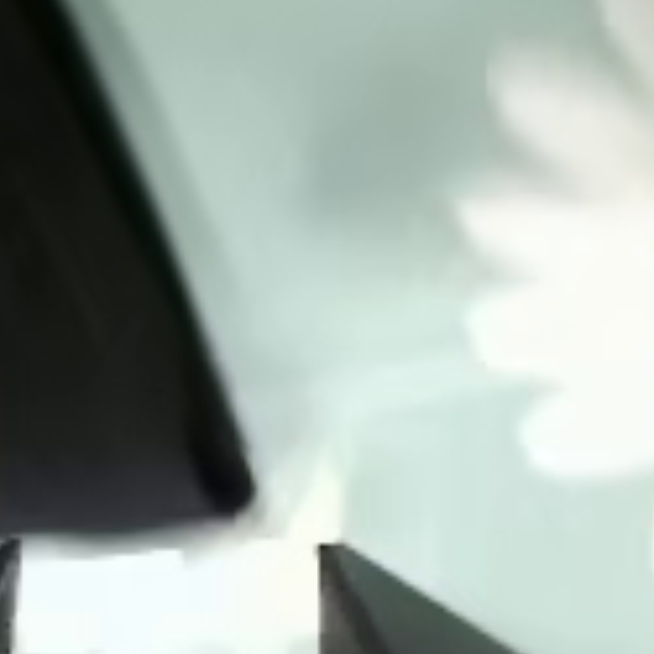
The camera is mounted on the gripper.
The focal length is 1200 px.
**need distance the spot at pixel 374,541 to the spot at pixel 374,54
In meters, please.**
around 0.098 metres

**Any idea how far the spot at pixel 342,515 is from the spot at pixel 75,274 (meters)?**
around 0.071 metres

**Work out how far the spot at pixel 478,646 is from the spot at pixel 175,646. In meters, please.**
around 0.137 metres

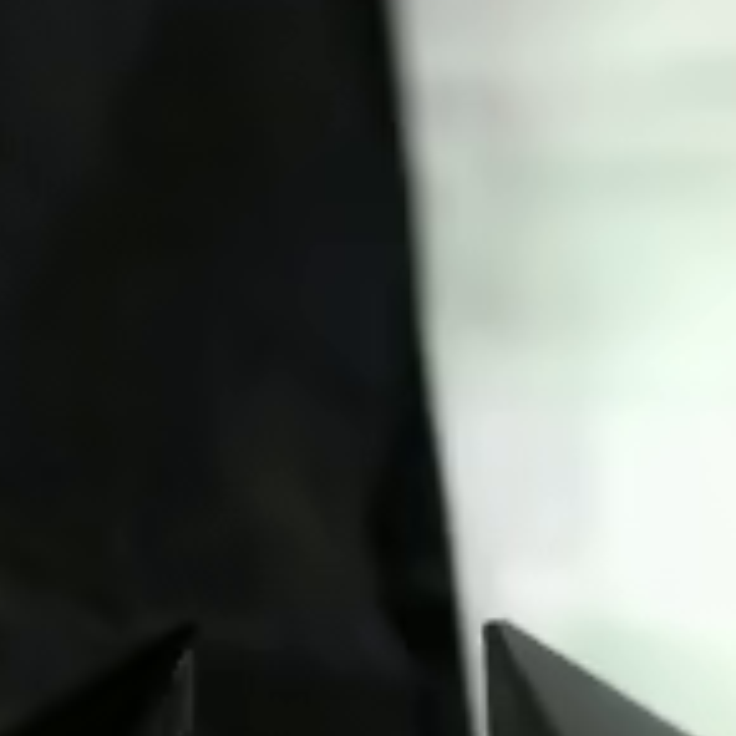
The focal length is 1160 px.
**need distance the spot at pixel 596,718 to the spot at pixel 576,261
In meters, please.**
around 0.074 metres

**Any idea how far the spot at pixel 337,621 is from the spot at pixel 246,474 (meters)?**
around 0.037 metres

**Work out how far the spot at pixel 611,129 is from the spot at pixel 139,373. In meters, please.**
around 0.106 metres

